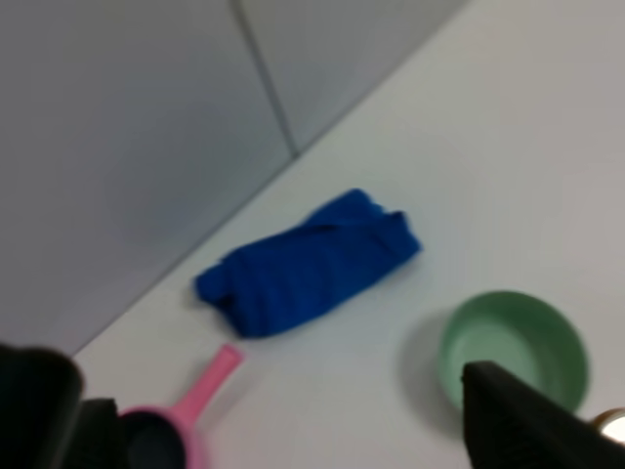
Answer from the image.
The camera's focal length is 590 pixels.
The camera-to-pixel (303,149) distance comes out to 24 inches.
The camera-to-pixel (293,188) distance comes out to 23 inches.
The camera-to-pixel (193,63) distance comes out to 17 inches.
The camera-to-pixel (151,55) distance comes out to 16 inches.
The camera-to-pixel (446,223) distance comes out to 22 inches.
